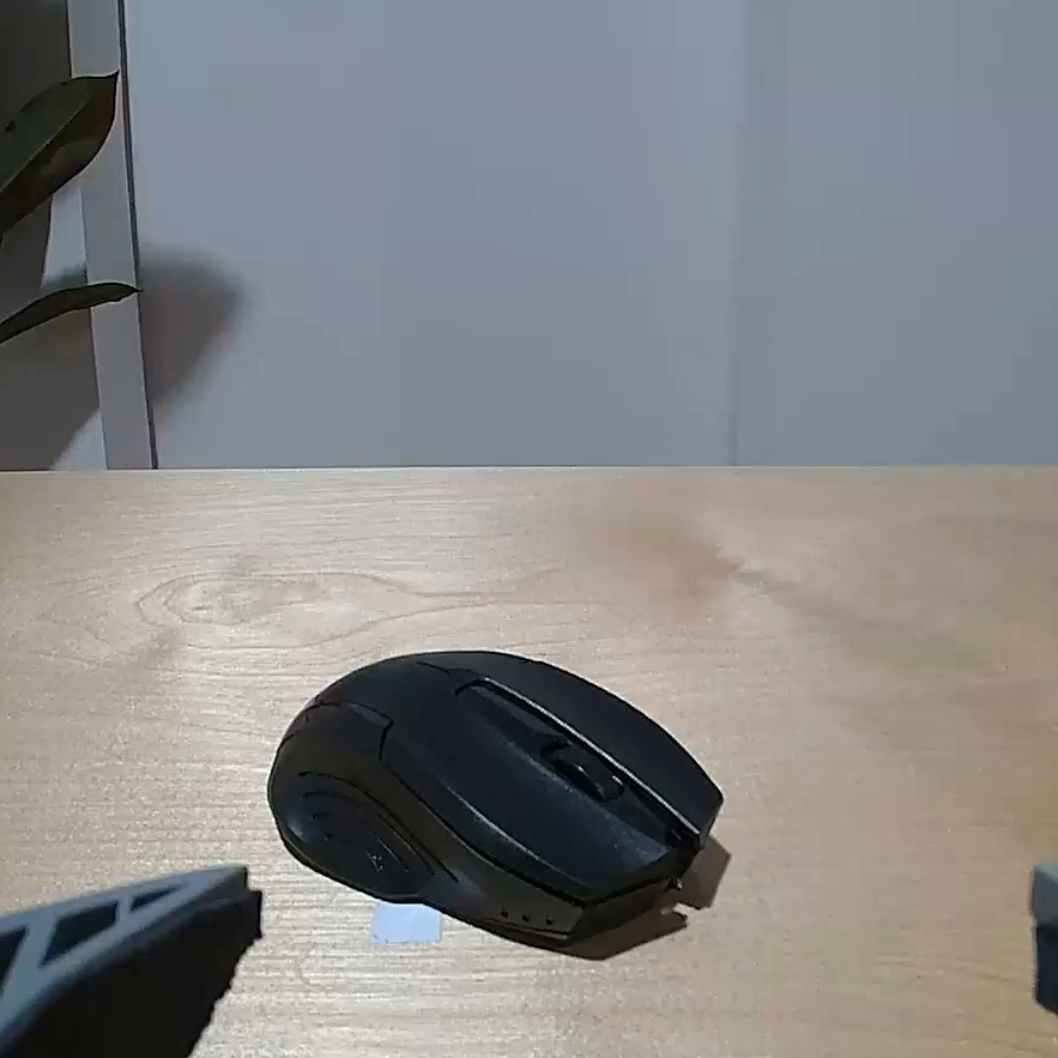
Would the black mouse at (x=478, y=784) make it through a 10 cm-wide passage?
Yes.
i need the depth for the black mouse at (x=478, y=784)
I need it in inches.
9.4 in.
